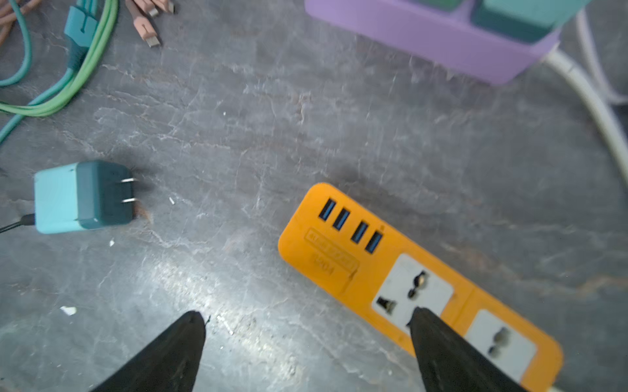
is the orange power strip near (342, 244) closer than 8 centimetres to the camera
No.
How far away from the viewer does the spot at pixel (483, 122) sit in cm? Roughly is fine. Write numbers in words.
Sixteen centimetres.
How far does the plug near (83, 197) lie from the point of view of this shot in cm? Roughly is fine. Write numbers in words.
Fourteen centimetres.
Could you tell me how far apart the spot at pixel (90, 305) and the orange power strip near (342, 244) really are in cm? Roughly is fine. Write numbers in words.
Nineteen centimetres.
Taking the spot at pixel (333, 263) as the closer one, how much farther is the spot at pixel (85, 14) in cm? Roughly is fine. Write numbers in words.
Four centimetres.
